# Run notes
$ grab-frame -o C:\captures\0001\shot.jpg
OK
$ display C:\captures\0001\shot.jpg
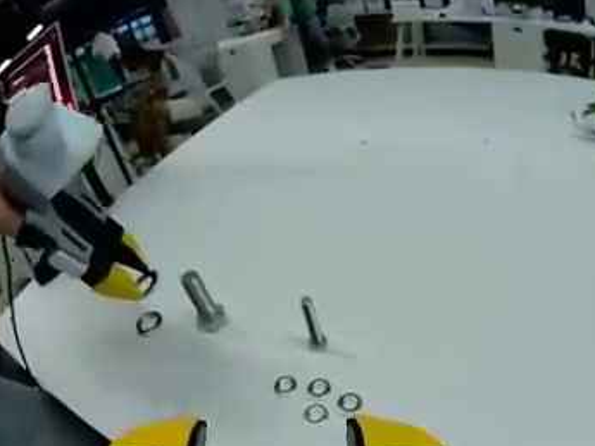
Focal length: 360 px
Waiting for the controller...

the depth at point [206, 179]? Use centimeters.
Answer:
~68 centimeters
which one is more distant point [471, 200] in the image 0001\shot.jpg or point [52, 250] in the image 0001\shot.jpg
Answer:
point [471, 200] in the image 0001\shot.jpg
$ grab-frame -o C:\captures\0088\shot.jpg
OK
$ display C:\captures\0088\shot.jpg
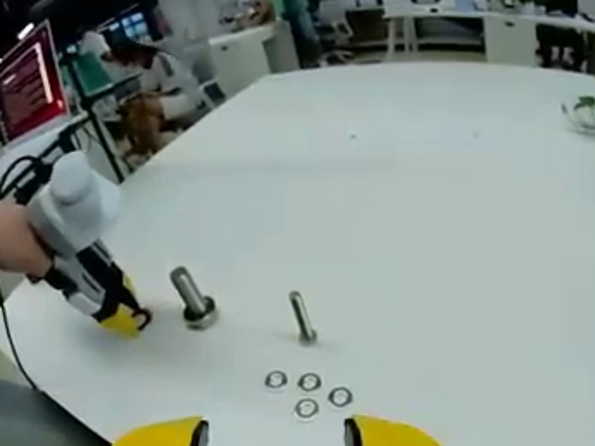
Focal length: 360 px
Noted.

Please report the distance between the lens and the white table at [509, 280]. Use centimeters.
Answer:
~32 centimeters
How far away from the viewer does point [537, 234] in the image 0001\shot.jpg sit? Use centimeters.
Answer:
~36 centimeters
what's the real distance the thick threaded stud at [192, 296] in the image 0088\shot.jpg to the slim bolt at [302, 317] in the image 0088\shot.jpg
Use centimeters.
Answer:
~12 centimeters
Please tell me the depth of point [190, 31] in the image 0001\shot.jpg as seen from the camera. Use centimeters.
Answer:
~512 centimeters
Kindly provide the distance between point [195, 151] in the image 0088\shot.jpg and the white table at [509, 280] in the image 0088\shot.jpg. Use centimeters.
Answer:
~68 centimeters
